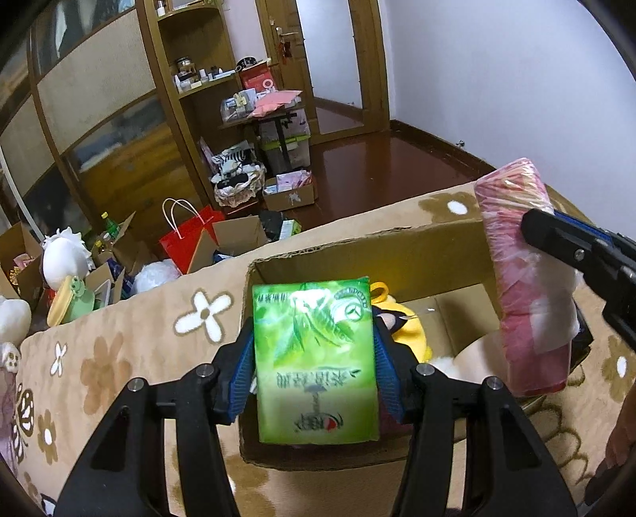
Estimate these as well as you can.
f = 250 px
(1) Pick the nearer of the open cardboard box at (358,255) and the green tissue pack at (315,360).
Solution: the green tissue pack
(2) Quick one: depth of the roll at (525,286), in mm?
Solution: roughly 101 millimetres
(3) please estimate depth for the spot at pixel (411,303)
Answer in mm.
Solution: roughly 255 millimetres
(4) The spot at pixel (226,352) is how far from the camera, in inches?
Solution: roughly 3.4 inches
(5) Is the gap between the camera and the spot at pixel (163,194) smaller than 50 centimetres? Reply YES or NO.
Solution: NO
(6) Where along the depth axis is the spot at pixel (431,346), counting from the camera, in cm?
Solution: roughly 21.9 centimetres
